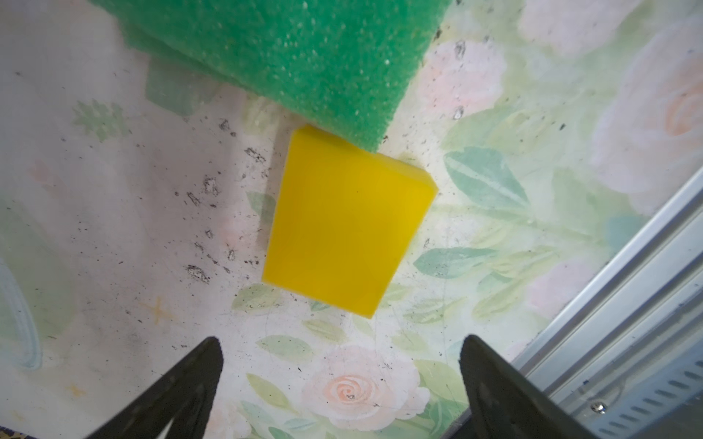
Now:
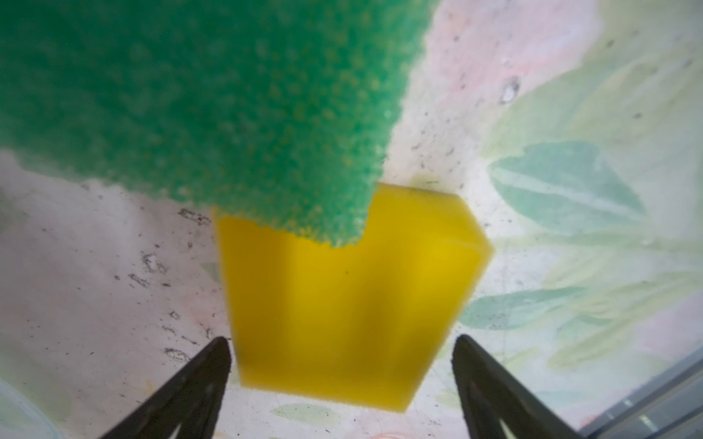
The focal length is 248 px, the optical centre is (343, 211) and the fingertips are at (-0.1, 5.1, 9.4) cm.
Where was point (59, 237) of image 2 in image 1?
[146, 153]
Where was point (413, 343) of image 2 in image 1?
[383, 256]
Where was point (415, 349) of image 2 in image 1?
[384, 263]
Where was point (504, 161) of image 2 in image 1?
[453, 153]
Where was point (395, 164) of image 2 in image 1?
[391, 144]
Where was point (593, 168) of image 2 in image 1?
[500, 167]
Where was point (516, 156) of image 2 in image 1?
[460, 152]
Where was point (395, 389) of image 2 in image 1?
[366, 299]
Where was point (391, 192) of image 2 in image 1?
[387, 159]
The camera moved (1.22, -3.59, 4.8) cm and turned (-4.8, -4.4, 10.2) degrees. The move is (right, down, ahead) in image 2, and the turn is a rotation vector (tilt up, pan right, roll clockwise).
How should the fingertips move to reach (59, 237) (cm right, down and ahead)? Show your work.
In image 1: (146, 153)
Lens distortion: small
Without the rotation = (146, 153) rotated by (4.8, 4.4, -10.2) degrees = (164, 168)
Shift in x = 164 - 59 = 105 px
Pixels from centre = 164 - 343 = -179 px
Depth = (focal length × move right - pixels from centre × move ahead) / shift = (248 × 1.22 - (-179) × 4.8) / 105 = (302.56 - (-859.2)) / 105 = 1161.76 / 105 = 11.1 cm
Right of the camera = (x - centre x) × depth / focal length = (59 - 343) × 11.1 / 248 = -12.7 cm
Down from the camera = (y - centre y) × depth / focal length = (237 - 211) × 11.1 / 248 = 1.2 cm
Offset = (right, down, depth) - fingertips = (-12.7, 1.2, 11.1) - (-0.1, 5.1, 9.4) = (-12.6, -3.9, 1.7) cm
If I closed now, would that point be between the fingertips? no
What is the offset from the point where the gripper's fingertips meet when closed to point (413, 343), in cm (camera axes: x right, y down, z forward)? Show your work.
In image 1: (383, 256)
Lens distortion: small
Without the rotation = (383, 256) rotated by (4.8, 4.4, -10.2) degrees = (408, 226)
Shift in y = 226 - 343 = -117 px
Pixels from centre = 226 - 211 = 15 px
Depth = (focal length × move down - pixels from centre × move ahead) / shift = (248 × (-3.59) - 15 × 4.8) / (-117) = (-890.32 - 72) / (-117) = -962.32 / (-117) = 8.2 cm
Right of the camera ≈ 2.4 cm
Down from the camera ≈ 4.1 cm
Offset = (right, down, depth) - fingertips = (2.4, 4.1, 8.2) - (-0.1, 5.1, 9.4) = (2.5, -1.0, -1.2) cm
If I closed now, would that point be between the fingertips? maybe
